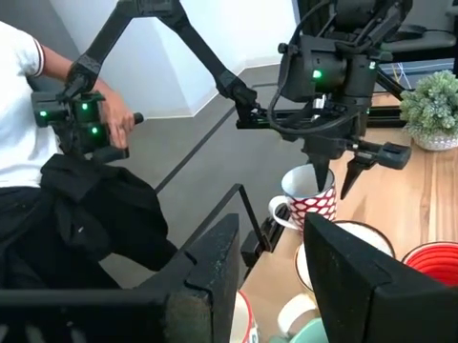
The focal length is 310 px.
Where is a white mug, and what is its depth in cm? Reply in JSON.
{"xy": [305, 200], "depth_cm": 45.8}
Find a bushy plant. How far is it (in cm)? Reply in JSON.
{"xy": [447, 106], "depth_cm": 53.6}
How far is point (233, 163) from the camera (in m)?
2.422
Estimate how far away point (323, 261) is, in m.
0.084
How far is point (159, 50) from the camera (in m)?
3.027
